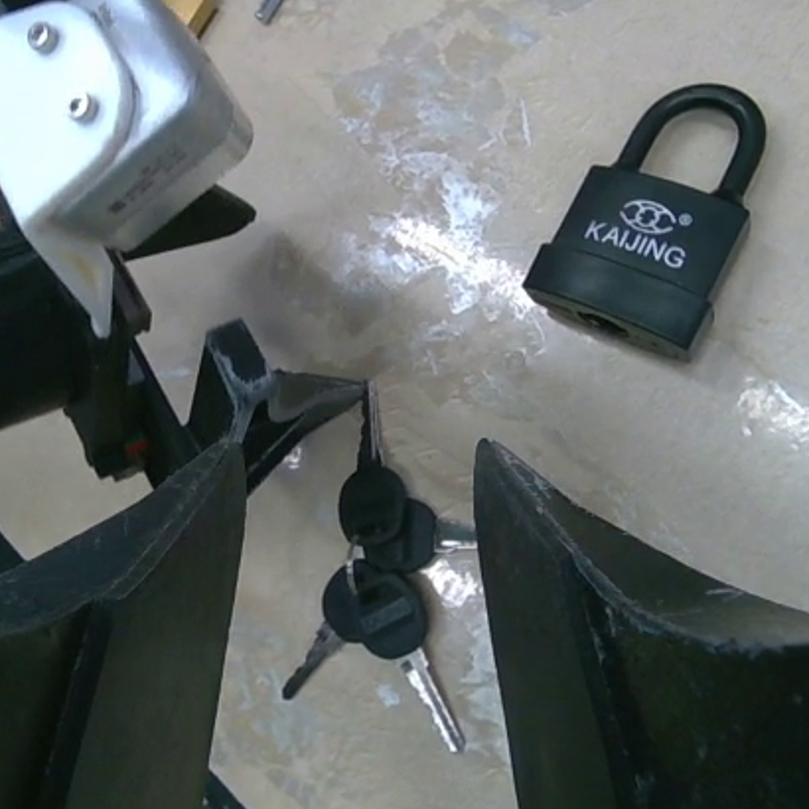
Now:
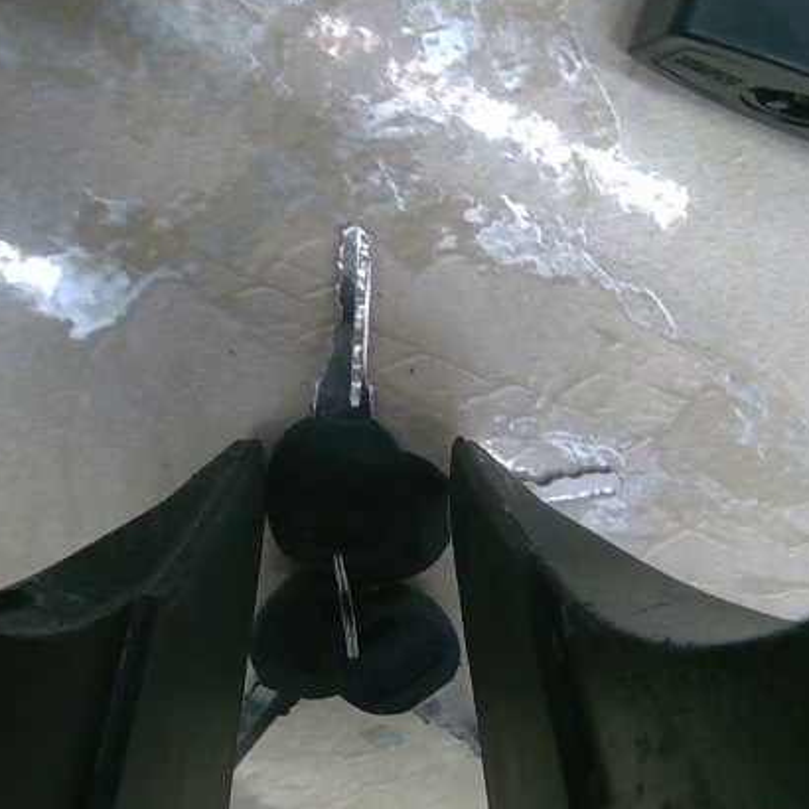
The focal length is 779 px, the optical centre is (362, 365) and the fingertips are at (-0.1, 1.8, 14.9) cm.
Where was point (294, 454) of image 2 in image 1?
[347, 487]
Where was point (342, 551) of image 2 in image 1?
[361, 541]
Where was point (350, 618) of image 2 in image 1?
[357, 583]
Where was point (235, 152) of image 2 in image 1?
[371, 344]
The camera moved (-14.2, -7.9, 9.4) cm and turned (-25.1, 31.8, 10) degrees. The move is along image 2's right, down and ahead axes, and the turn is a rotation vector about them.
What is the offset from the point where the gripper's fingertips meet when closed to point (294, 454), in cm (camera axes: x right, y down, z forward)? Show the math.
Match in image 1: (347, 487)
Lens distortion: small
With the camera's turn undone = (347, 487) rotated by (25.1, -31.8, -10) degrees = (-162, 167)
Disparity in x = -162 − 294 = -456 px
Pixels from centre = -162 − 362 = -524 px
Depth = (focal length × move right − pixels from centre × move ahead) ÷ disparity = (779 × (-14.2) − (-524) × 9.4) ÷ (-456) = (-11061.8 − (-4925.6)) ÷ (-456) = -6136.2 ÷ (-456) = 13.5 cm
Right of the camera = (x − centre x) × depth ÷ focal length = (294 − 362) × 13.5 ÷ 779 = -1.2 cm
Down from the camera = (y − centre y) × depth ÷ focal length = (454 − 365) × 13.5 ÷ 779 = 1.5 cm
Offset = (right, down, depth) − fingertips = (-1.2, 1.5, 13.5) − (-0.1, 1.8, 14.9) = (-1.1, -0.3, -1.4) cm
If I closed now, would that point be between the fingertips? maybe
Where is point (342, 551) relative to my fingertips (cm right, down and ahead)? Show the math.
Match in image 1: (361, 541)
Lens distortion: small
With the camera's turn undone = (361, 541) rotated by (25.1, -31.8, -10) degrees = (-122, 228)
Disparity in x = -122 − 342 = -464 px
Pixels from centre = -122 − 362 = -484 px
Depth = (focal length × move right − pixels from centre × move ahead) ÷ disparity = (779 × (-14.2) − (-484) × 9.4) ÷ (-464) = (-11061.8 − (-4549.6)) ÷ (-464) = -6512.2 ÷ (-464) = 14.0 cm
Right of the camera = (x − centre x) × depth ÷ focal length = (342 − 362) × 14.0 ÷ 779 = -0.4 cm
Down from the camera = (y − centre y) × depth ÷ focal length = (551 − 365) × 14.0 ÷ 779 = 3.3 cm
Offset = (right, down, depth) − fingertips = (-0.4, 3.3, 14.0) − (-0.1, 1.8, 14.9) = (-0.3, 1.5, -0.9) cm
If I closed now, would that point be between the fingertips? yes
